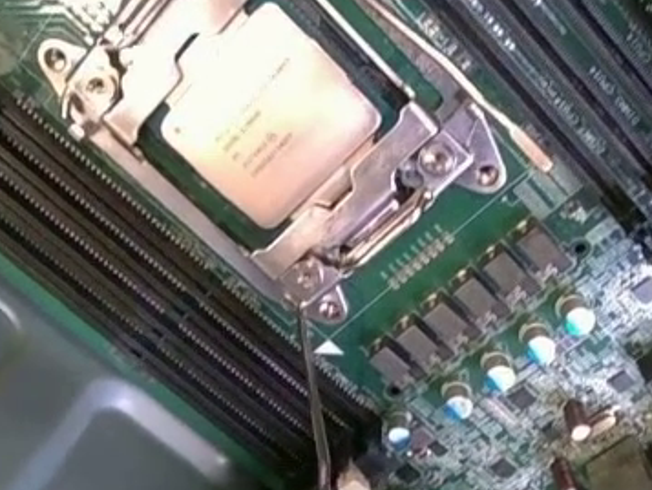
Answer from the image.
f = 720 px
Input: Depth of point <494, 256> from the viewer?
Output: 18.5 cm
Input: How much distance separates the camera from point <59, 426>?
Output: 19.3 cm
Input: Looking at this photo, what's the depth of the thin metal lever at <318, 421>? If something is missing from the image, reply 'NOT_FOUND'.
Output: 21.1 cm
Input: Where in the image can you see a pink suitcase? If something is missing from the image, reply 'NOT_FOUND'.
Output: NOT_FOUND
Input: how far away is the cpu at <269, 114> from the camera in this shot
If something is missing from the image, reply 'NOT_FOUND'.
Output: 17.5 cm
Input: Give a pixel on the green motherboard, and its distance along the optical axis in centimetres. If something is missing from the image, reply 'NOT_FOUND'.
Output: <521, 220>, 18.7 cm
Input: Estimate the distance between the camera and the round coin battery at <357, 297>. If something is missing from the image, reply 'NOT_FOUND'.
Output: NOT_FOUND
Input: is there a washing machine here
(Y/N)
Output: N
